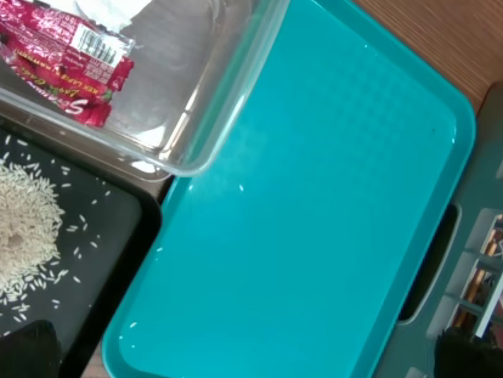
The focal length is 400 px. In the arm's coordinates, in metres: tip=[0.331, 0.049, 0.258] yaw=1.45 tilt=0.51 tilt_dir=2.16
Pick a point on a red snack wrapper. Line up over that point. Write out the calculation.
Red snack wrapper: pixel (71, 61)
Spot straight below the gripper: (127, 203)
Offset right in the image ≈ -0.040 m
Offset up in the image ≈ 0.107 m
Image right, in the arm's axes = (cos(yaw), sin(yaw)) = (cos(1.45), sin(1.45)) = (0.121, 0.993)
Image up, in the arm's axes = (-sin(yaw), cos(yaw)) = (-0.993, 0.121)
Move = offset right × image right + offset up × image up = -0.040 × (0.121, 0.993) + 0.107 × (-0.993, 0.121) = (-0.111, -0.027) m
Target = tip + move = (0.331, 0.049) + (-0.111, -0.027) = (0.220, 0.022) m
Distance to move = √((-0.111)² + (-0.027)²) = 0.114 m
Lined up to begin with (within 0.02 m)? 0.114 ≥ 0.02, so no
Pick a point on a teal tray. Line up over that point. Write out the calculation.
Teal tray: pixel (254, 321)
Spot straight below the gripper: (127, 203)
Offset right in the image ≈ 0.120 m
Offset up in the image ≈ -0.125 m
Image right, in the arm's axes = (cos(yaw), sin(yaw)) = (cos(1.45), sin(1.45)) = (0.121, 0.993)
Image up, in the arm's axes = (-sin(yaw), cos(yaw)) = (-0.993, 0.121)
Move = offset right × image right + offset up × image up = 0.120 × (0.121, 0.993) + (-0.125) × (-0.993, 0.121) = (0.139, 0.104) m
Target = tip + move = (0.331, 0.049) + (0.139, 0.104) = (0.470, 0.153) m
Distance to move = √(0.139² + 0.104²) = 0.174 m
Lined up to begin with (within 0.02 m)? 0.174 ≥ 0.02, so no
